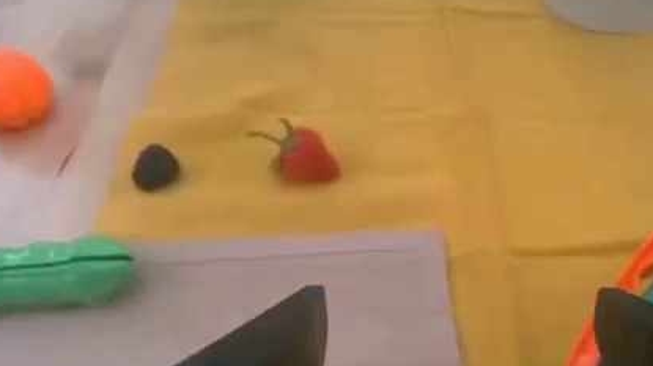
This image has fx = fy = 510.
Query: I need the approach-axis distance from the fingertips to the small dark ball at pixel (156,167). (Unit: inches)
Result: Approx. 7.5 in.
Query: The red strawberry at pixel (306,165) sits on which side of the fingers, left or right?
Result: Left.
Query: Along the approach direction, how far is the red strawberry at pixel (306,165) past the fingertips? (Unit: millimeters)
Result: Approx. 191 mm.
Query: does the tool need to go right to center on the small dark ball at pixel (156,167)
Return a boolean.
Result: False
